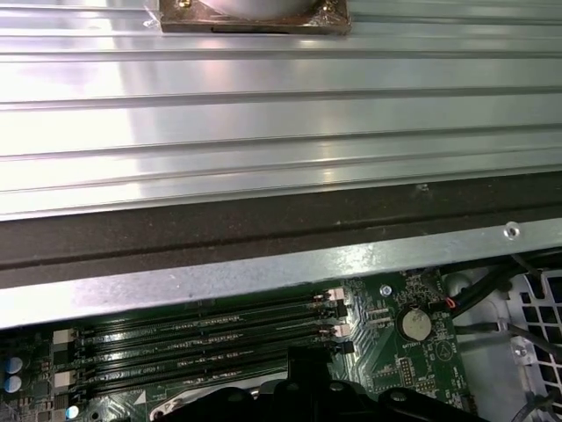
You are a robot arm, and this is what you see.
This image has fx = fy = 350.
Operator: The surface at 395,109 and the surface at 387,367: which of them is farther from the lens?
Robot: the surface at 395,109
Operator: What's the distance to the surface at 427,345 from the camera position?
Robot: roughly 22.5 centimetres
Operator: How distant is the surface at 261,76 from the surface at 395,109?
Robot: roughly 11.7 centimetres
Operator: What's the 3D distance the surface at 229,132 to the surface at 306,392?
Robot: roughly 20.3 centimetres
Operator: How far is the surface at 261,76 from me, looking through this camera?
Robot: roughly 27.8 centimetres
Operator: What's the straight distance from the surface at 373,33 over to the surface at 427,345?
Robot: roughly 26.1 centimetres
